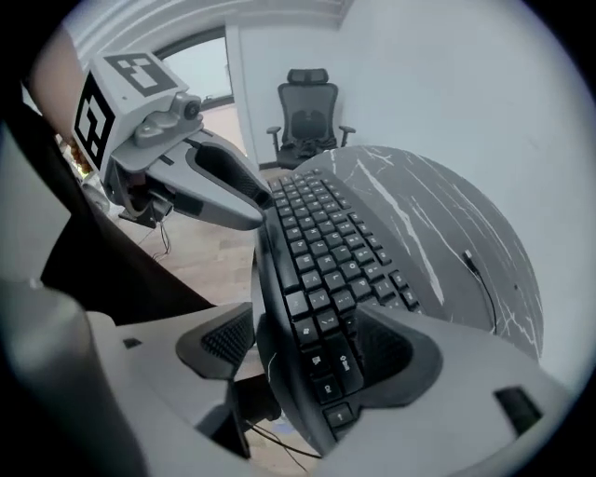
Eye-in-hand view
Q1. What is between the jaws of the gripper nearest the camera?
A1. A black keyboard

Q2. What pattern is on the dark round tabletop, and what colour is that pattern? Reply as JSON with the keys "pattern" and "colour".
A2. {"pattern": "marble-like veins", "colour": "white"}

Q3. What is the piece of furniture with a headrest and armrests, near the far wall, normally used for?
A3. Sitting on

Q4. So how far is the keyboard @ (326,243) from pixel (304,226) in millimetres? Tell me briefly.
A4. Around 42 mm, point to point.

